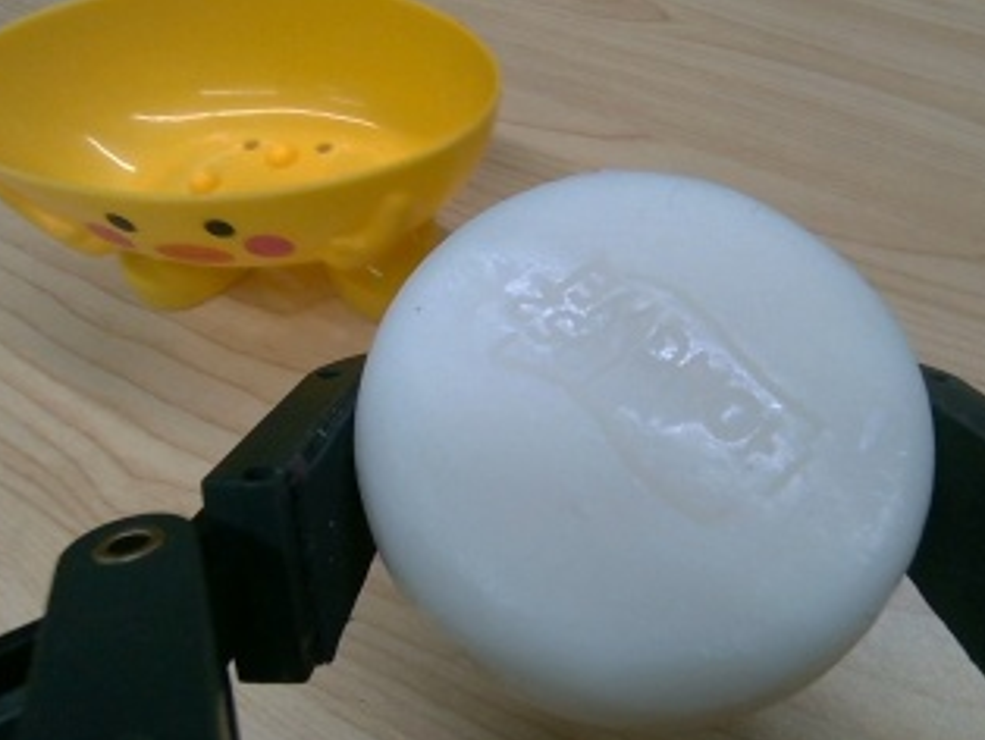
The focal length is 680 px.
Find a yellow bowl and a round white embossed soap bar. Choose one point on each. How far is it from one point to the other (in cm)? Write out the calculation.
Yellow bowl: pixel (224, 136), depth ≈ 18.6 cm
Round white embossed soap bar: pixel (644, 424), depth ≈ 6.9 cm
Gap across the image ≈ 12.3 cm
Depth gap = 18.6 − 6.9 = 11.7 cm
Distance = √(gap across the image² + depth gap²) = √(12.3² + 11.7²) = 17.0 cm
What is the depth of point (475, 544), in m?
0.066
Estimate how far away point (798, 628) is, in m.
0.063
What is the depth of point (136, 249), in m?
0.149
